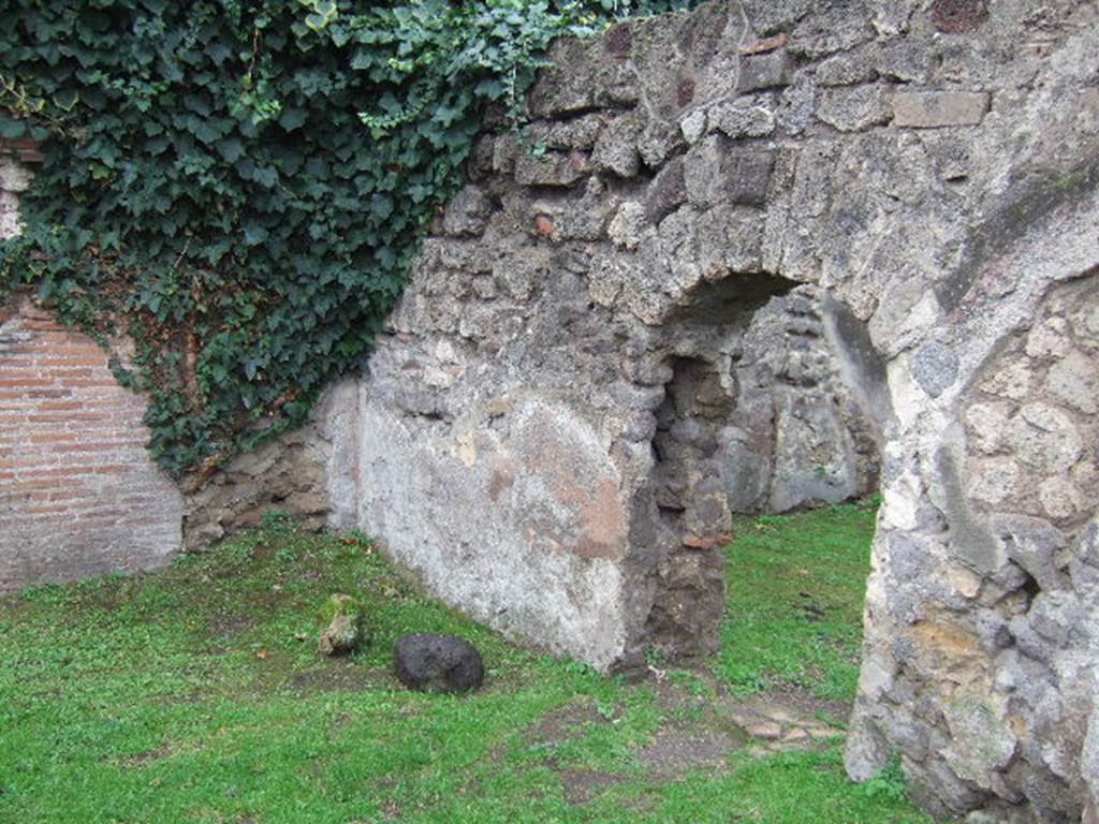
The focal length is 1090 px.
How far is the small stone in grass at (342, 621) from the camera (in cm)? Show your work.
Endpoints: (341, 593), (341, 655)
True span ≈ 29.2 cm
Span in pixels = 655 - 593 = 62 px
Distance from the camera = focal length · true span / span in pixels = 1090 · 29.2 / 62 = 513.4 cm
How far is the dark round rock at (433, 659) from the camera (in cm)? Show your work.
Endpoints: (392, 661), (484, 666)
True span ≈ 39.8 cm
Span in pixels = √((484 - 392)² + (666 - 661)²) = 92 px
Distance from the camera = focal length · true span / span in pixels = 1090 · 39.8 / 92 = 471.5 cm
